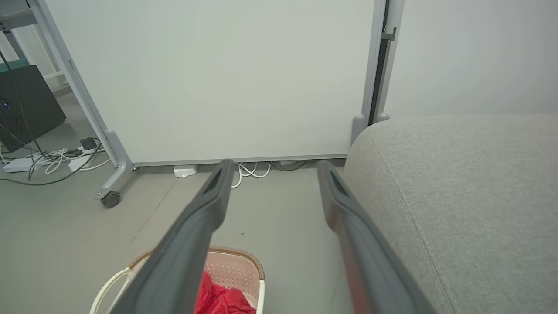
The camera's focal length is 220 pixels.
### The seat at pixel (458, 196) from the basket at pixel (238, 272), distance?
That's roughly 425 mm.

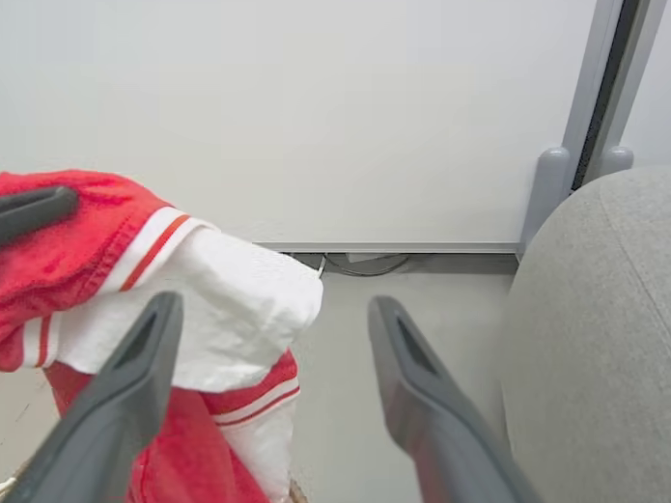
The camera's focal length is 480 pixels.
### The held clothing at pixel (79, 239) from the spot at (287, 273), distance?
That's roughly 75 mm.

